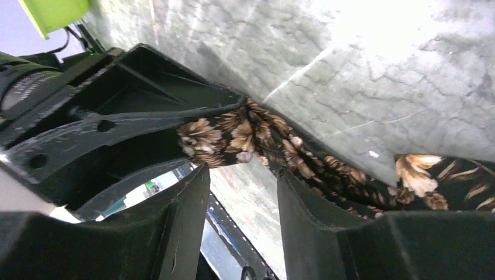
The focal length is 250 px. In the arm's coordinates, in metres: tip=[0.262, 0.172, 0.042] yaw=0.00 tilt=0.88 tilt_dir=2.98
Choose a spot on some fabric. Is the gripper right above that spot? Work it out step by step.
Fabric: pixel (444, 183)
Spot straight below the gripper: (276, 149)
Gap right in the image ≈ 0.080 m
Gap up in the image ≈ 0.045 m, ignoring height (the point only appears below the landing spot because of the viewpoint)
Image right, in the arm's axes = (cos(yaw), sin(yaw)) = (cos(0.00), sin(0.00)) = (1.000, 0.000)
Image up, in the arm's axes = (-sin(yaw), cos(yaw)) = (0.000, 1.000)
Move = gap right · image right + gap up · image up = 0.080 · (1.000, 0.000) + 0.045 · (0.000, 1.000) = (0.080, 0.045) m
Goal = tip + move = (0.262, 0.172) + (0.080, 0.045) = (0.342, 0.217) m
Length of the move = √(0.080² + 0.045²) = 0.092 m
Lined up (within 0.02 m)? 0.092 ≥ 0.02, so no
